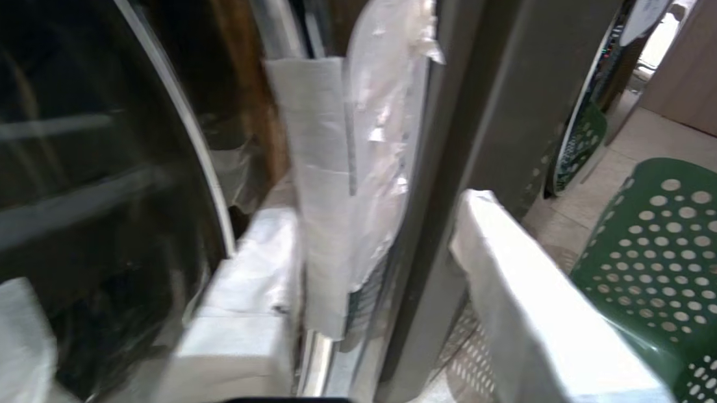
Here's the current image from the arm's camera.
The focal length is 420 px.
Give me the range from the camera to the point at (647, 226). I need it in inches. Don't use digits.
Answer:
Twenty-five inches
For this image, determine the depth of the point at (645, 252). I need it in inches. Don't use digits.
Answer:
Twenty-six inches
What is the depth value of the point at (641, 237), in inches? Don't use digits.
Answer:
Twenty-five inches
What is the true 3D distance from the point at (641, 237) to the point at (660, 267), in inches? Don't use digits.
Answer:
Two inches
